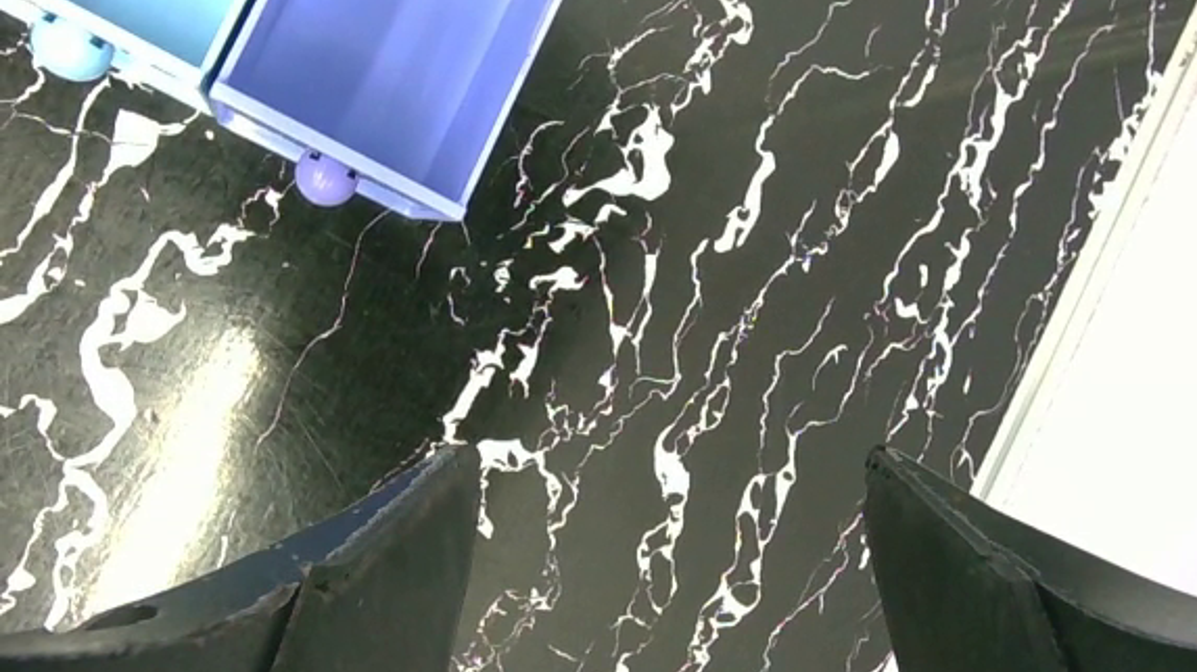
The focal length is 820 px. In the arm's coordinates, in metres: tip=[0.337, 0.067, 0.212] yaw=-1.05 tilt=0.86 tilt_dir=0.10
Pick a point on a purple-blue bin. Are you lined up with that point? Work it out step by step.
Purple-blue bin: pixel (387, 42)
Going straight down, the gripper lands at: (460, 359)
Offset right in the image ≈ -0.024 m
Offset up in the image ≈ 0.120 m
Image right, in the arm's axes = (cos(yaw), sin(yaw)) = (cos(-1.05), sin(-1.05)) = (0.498, -0.867)
Image up, in the arm's axes = (-sin(yaw), cos(yaw)) = (0.867, 0.498)
Move = offset right × image right + offset up × image up = -0.024 × (0.498, -0.867) + 0.120 × (0.867, 0.498) = (0.092, 0.081) m
Goal = tip + move = (0.337, 0.067) + (0.092, 0.081) = (0.429, 0.148) m
Length of the move = √(0.092² + 0.081²) = 0.123 m
Lined up (within 0.02 m)? 0.123 ≥ 0.02, so no
